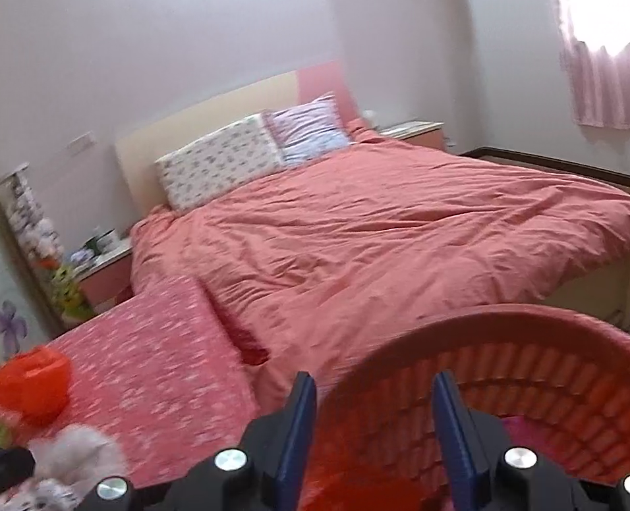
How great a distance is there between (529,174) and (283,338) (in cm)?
103.8

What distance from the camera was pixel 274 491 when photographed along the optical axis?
0.071m

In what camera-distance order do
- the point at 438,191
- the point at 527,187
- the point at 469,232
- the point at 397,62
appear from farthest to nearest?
the point at 397,62 → the point at 438,191 → the point at 527,187 → the point at 469,232

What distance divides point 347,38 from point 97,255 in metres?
2.171

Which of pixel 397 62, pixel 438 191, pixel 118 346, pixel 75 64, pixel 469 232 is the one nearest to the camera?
pixel 118 346

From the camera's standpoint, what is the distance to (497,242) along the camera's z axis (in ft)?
2.900

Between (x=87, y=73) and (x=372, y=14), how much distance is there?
78.56 inches

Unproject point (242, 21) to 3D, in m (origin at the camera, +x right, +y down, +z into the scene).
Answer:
(-0.527, -1.535, 2.326)

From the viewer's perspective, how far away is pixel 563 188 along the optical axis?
1032 mm

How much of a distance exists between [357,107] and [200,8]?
1.278m

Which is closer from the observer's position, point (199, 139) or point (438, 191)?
point (438, 191)

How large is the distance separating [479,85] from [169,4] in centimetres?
243.5

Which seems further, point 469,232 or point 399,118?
point 399,118

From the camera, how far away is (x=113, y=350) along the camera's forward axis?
1.520 feet

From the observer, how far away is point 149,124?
2331 mm

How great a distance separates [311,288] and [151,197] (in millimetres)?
1717

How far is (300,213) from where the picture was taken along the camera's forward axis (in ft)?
5.185

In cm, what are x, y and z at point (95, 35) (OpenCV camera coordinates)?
(-144.6, -140.0, 203.0)

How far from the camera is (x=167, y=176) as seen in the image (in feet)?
7.239

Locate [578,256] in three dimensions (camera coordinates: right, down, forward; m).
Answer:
(0.606, -0.007, 0.797)

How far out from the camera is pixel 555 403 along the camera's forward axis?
0.310m

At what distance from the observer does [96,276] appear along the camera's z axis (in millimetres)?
2087

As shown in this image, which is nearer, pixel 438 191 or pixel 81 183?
pixel 438 191
